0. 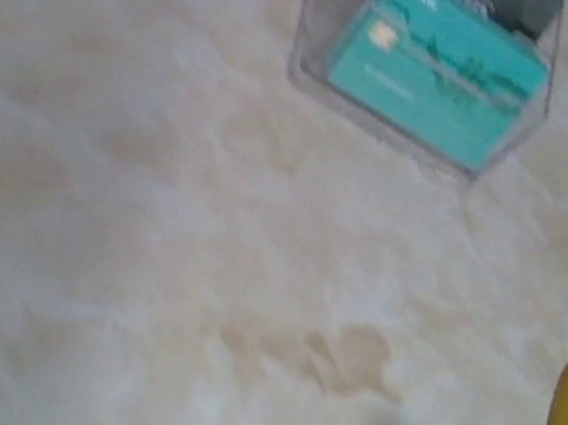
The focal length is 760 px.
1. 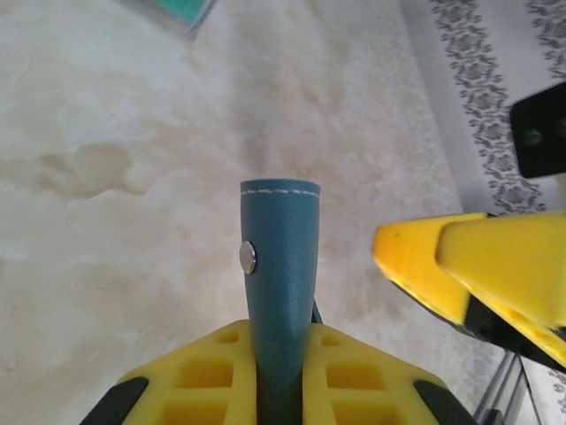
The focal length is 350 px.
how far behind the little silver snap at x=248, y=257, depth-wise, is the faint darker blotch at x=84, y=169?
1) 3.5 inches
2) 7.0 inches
1
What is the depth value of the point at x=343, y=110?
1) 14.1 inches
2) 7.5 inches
1
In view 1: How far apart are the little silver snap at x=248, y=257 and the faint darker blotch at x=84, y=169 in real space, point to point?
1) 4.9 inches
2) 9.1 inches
1
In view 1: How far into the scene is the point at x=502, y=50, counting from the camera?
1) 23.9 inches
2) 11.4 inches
1
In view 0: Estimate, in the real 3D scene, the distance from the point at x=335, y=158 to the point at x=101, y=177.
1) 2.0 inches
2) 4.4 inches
2
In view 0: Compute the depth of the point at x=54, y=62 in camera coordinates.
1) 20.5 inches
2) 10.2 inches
2
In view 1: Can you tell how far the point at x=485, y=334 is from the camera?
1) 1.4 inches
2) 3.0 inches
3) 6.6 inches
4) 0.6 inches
3
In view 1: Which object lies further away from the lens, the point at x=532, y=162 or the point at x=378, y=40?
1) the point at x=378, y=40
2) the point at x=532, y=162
1
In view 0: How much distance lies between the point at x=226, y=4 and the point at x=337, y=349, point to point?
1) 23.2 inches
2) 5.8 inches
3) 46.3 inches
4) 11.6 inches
2
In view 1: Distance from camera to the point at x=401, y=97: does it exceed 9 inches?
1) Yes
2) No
1
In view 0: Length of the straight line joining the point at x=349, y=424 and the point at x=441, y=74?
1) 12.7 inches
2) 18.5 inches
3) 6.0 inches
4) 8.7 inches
3
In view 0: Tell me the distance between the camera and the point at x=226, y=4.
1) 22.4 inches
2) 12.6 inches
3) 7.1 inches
2
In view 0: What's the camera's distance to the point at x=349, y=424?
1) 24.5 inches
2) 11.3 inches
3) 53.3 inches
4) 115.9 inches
2
